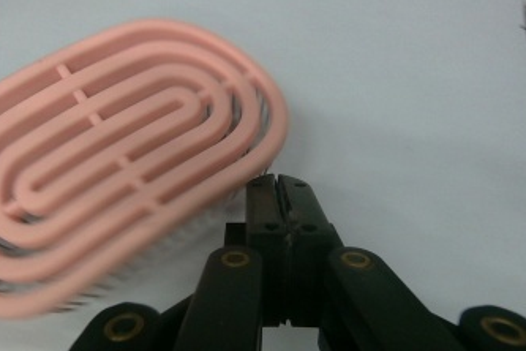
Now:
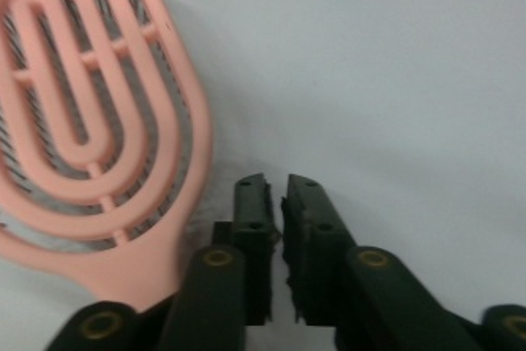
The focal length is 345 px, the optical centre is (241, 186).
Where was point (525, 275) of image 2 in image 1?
[367, 181]
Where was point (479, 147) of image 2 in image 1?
[315, 78]
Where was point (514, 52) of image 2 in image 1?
out of view
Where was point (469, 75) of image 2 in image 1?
[301, 17]
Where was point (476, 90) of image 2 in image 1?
[308, 30]
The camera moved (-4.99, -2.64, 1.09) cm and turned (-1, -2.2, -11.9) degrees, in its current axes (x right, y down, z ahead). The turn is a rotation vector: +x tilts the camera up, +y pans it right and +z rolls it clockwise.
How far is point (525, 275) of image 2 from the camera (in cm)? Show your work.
Match in image 1: (367, 181)
Lens distortion: small
Without the rotation = (367, 181) rotated by (1, 2.2, 11.9) degrees = (381, 203)
Parallax in x = 381 - 525 = -144 px
Pixels from centre = 381 - 241 = 140 px
Depth = (focal length * move right - pixels from centre * move ahead) / parallax = (345 * (-4.99) - 140 * 1.09) / (-144) = (-1721.55 - 152.6) / (-144) = -1874.15 / (-144) = 13.0 cm
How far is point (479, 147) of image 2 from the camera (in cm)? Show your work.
Match in image 1: (315, 78)
Lens distortion: small
Without the rotation = (315, 78) rotated by (1, 2.2, 11.9) degrees = (351, 90)
Parallax in x = 351 - 479 = -128 px
Pixels from centre = 351 - 241 = 110 px
Depth = (focal length * move right - pixels from centre * move ahead) / parallax = (345 * (-4.99) - 110 * 1.09) / (-128) = (-1721.55 - 119.9) / (-128) = -1841.45 / (-128) = 14.4 cm
